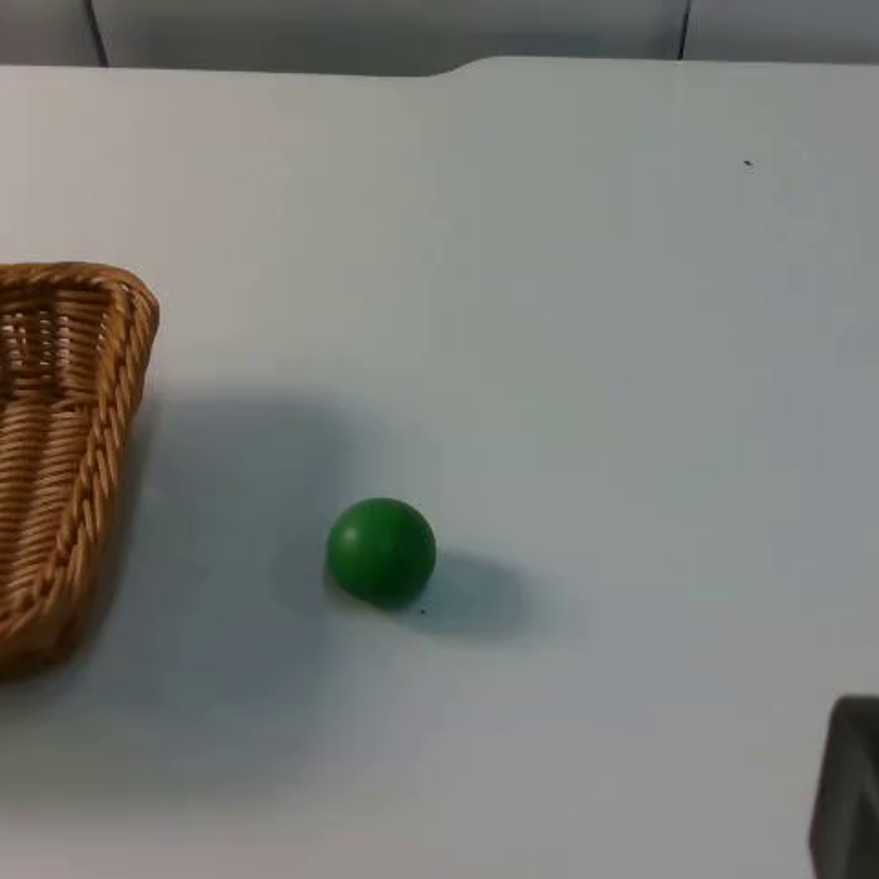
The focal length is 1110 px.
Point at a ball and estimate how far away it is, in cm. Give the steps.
Location: (381, 550)
Edge pixels: (332, 526), (430, 575)
Size in the image = sqrt((430 - 332)**2 + (575 - 526)**2) = 110 px
Actual size ~ 4.3 cm
Distance = focal length * actual size / size in the image = 1110 * 4.3 / 110 = 43.4 cm
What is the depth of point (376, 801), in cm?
40.3
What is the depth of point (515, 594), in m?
0.462
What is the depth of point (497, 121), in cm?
69.3
